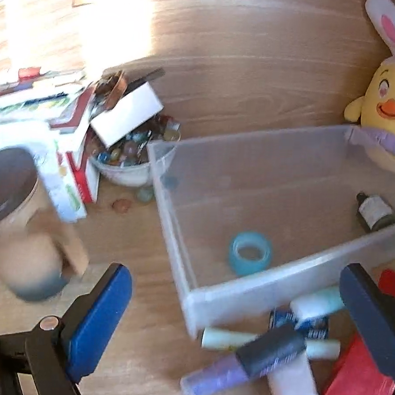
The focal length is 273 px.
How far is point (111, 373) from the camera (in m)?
0.16
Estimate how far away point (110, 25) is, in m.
0.25
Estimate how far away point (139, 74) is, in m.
0.30
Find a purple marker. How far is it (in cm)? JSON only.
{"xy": [245, 361], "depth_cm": 15.2}
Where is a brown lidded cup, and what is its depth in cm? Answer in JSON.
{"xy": [10, 220], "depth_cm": 13.2}
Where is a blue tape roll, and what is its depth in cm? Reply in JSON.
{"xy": [250, 253], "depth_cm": 24.7}
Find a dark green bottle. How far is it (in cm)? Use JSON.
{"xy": [374, 211], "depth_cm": 25.2}
